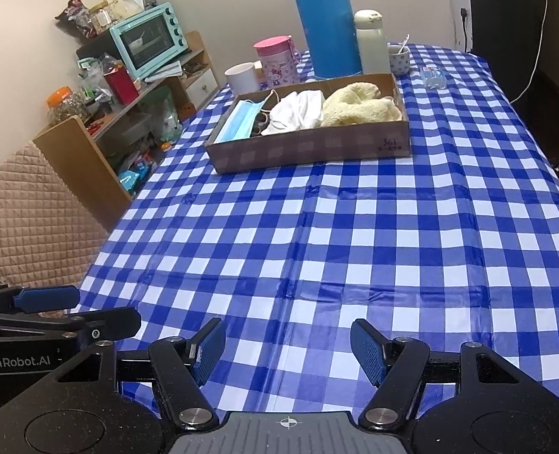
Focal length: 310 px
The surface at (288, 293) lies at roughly 356 mm from the camera.
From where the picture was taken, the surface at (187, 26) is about 1356 mm away.
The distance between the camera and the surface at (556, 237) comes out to 293 mm.
